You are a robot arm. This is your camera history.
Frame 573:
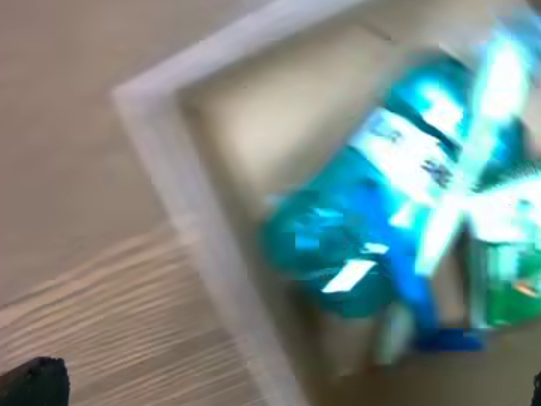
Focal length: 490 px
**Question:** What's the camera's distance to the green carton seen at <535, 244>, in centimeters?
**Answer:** 21.9

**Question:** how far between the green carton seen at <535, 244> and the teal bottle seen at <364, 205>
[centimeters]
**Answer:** 8.1

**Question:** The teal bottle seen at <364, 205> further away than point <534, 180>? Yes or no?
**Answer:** Yes

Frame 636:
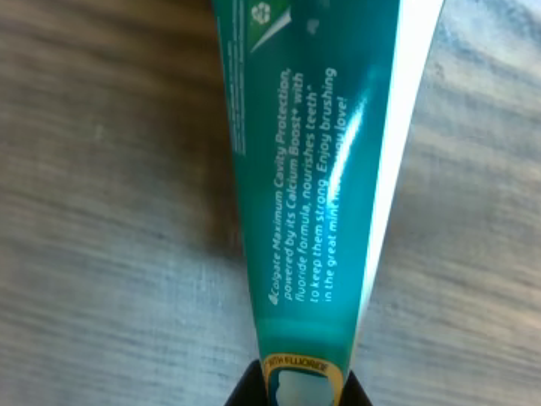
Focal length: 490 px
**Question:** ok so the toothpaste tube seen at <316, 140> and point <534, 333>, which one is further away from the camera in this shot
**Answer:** point <534, 333>

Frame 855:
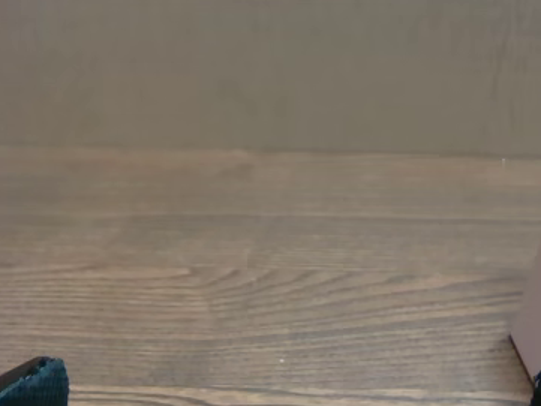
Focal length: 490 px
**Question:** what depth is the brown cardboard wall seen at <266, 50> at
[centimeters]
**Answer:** 55.4

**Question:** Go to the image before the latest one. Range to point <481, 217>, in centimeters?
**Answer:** 8.6

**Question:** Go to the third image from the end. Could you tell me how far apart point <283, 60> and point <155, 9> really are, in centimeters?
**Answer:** 7.9

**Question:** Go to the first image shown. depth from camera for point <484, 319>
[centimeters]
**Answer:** 25.3

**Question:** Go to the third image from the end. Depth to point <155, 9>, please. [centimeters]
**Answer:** 28.2

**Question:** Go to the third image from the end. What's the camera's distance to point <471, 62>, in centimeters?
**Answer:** 25.9

